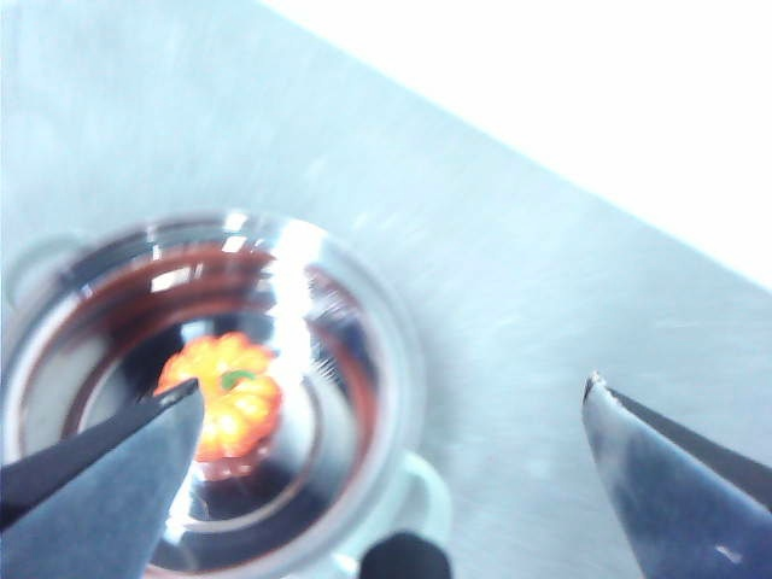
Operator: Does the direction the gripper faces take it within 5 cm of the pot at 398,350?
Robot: no
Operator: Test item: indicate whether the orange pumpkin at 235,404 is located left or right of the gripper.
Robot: left
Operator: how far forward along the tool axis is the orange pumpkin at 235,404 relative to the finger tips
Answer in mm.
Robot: 169 mm.
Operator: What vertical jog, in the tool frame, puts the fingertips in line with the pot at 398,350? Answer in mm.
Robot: 86 mm down.
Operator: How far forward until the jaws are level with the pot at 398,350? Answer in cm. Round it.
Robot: 19 cm.
